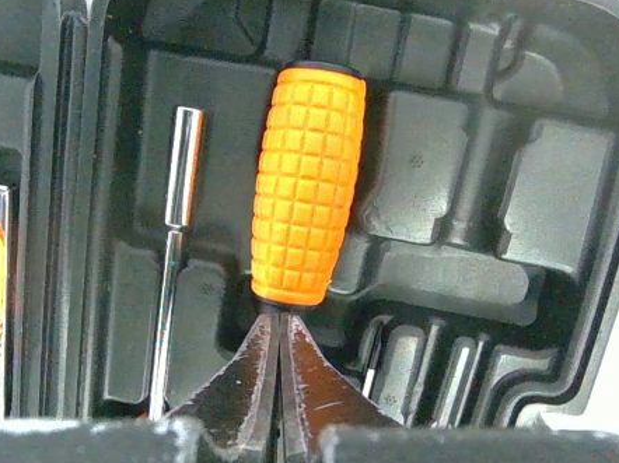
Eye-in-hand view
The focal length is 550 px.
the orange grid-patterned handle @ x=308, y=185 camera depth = 15cm.
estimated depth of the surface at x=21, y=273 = 17cm.
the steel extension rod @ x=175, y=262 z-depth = 18cm.
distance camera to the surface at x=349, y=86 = 15cm.
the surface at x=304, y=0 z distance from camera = 17cm.
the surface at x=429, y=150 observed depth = 17cm.
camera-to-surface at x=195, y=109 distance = 17cm.
